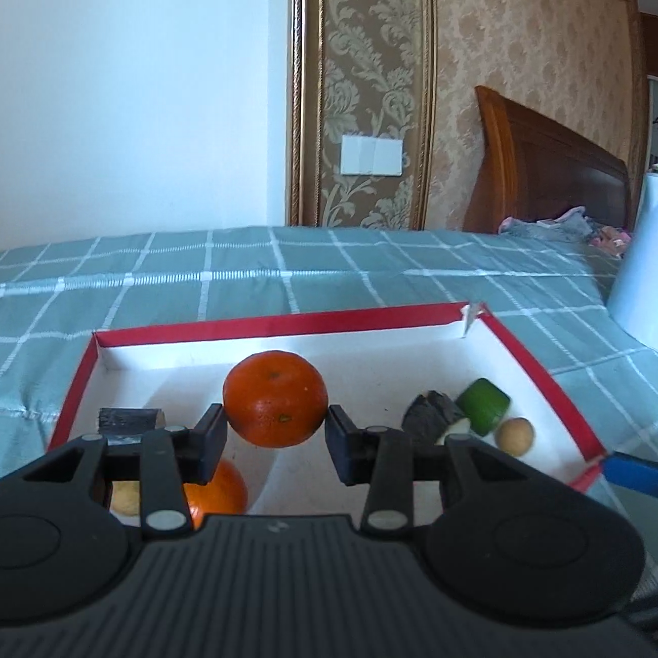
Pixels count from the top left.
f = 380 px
Can the hand, opened 0.07 m, get around the orange near column 275, row 394? Answer yes or no. Answer: Yes
Which is closer: the orange near column 275, row 394, the wooden headboard near column 539, row 170? Answer: The orange is in front.
Find the real distance, not the image one, between the wooden headboard near column 539, row 170 and the orange near column 275, row 394. I need it in meters. Answer: Best guess: 1.315 m.
